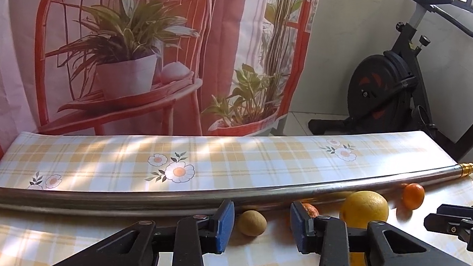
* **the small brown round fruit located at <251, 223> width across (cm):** 2.9
